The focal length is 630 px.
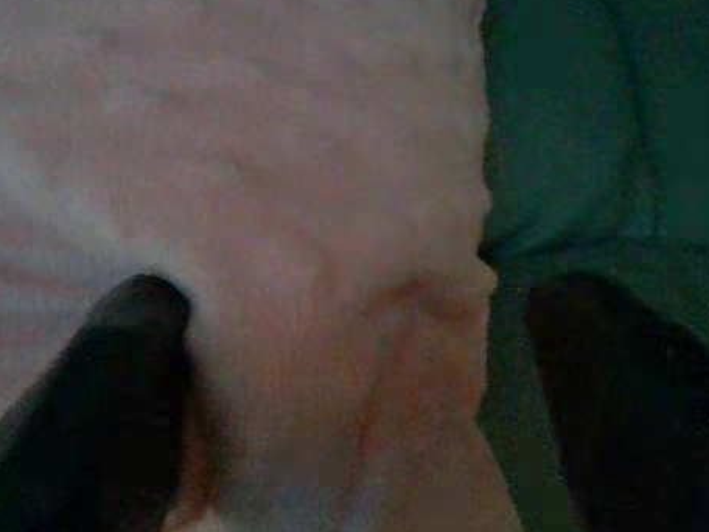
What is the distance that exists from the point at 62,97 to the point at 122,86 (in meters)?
0.010

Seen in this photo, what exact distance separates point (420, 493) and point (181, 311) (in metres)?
0.051

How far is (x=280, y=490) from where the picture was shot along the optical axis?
0.291ft

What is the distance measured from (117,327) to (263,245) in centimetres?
2.6

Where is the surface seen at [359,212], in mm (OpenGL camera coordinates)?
(1, 9, -109)

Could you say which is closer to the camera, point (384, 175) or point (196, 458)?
point (196, 458)

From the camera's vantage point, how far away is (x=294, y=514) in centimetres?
9.0

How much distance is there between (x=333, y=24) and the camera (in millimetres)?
150

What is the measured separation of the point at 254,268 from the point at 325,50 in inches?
2.89

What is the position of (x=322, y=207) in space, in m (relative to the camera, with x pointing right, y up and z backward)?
(-0.005, 0.010, -0.105)

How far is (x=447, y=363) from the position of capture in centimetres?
11.8

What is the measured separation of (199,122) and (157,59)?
0.062ft

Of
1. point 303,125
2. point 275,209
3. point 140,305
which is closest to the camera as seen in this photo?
point 140,305

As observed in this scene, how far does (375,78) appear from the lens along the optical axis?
144 mm

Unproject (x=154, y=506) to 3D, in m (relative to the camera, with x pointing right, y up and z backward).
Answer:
(-0.024, -0.029, -0.075)

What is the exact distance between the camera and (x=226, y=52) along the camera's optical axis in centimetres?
12.8

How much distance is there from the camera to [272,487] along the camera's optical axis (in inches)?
3.48

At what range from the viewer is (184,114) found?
0.111m

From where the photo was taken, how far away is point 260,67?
129 millimetres

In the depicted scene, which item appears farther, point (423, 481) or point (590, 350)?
point (423, 481)

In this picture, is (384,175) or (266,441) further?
(384,175)

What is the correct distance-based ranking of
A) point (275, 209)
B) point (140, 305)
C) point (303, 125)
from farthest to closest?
point (303, 125) → point (275, 209) → point (140, 305)

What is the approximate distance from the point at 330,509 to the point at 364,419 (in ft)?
0.045
